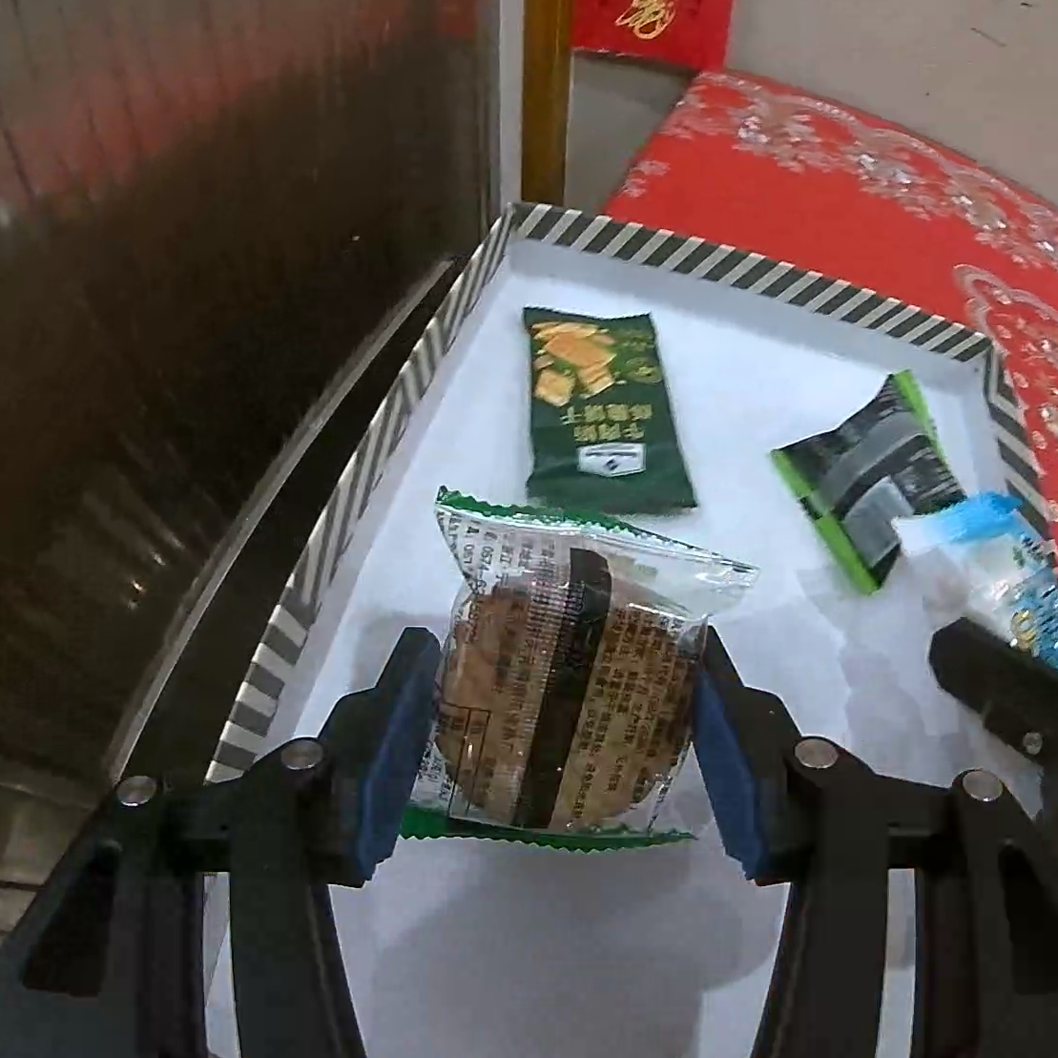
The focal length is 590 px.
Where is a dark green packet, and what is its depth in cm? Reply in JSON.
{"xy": [604, 433], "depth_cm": 19.0}
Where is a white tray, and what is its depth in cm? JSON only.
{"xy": [503, 971], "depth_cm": 11.0}
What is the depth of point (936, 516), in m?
0.123
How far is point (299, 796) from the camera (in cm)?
6.6
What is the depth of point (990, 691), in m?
0.096
